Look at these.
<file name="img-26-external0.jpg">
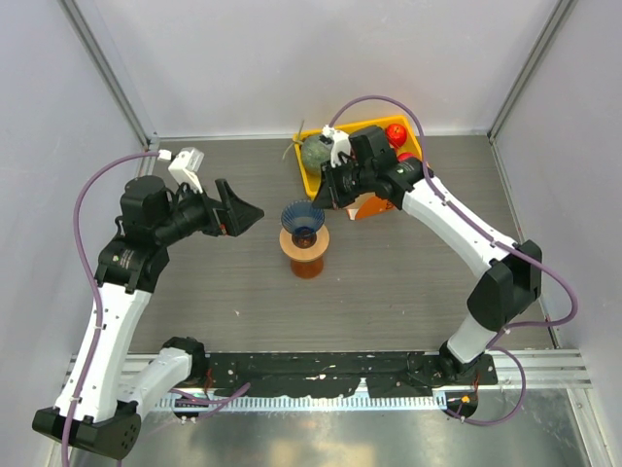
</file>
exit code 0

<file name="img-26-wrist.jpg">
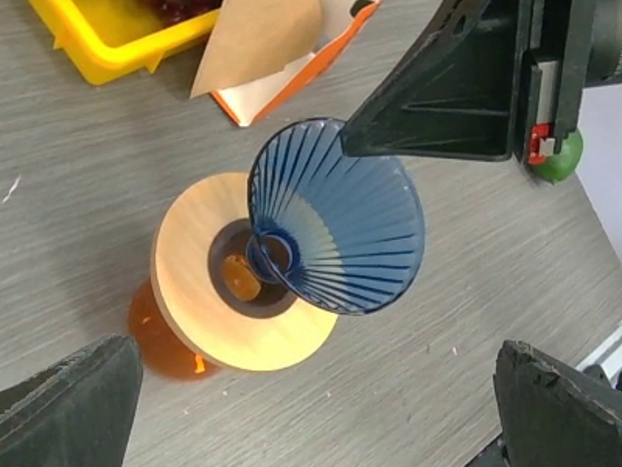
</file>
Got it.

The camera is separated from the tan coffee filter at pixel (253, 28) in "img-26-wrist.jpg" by fifty-one centimetres.
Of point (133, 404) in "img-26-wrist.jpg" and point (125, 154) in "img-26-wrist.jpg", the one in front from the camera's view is point (133, 404) in "img-26-wrist.jpg".
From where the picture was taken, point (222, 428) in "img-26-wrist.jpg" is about forty-six centimetres away.
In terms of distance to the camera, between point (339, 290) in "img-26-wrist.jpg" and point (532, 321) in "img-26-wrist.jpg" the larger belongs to point (532, 321) in "img-26-wrist.jpg".
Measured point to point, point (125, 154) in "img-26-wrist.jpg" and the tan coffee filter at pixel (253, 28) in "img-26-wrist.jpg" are fifteen centimetres apart.
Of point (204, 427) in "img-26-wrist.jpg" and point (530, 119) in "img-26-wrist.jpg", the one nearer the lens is point (530, 119) in "img-26-wrist.jpg".
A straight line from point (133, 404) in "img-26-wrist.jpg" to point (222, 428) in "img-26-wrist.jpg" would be thirty-four centimetres long.
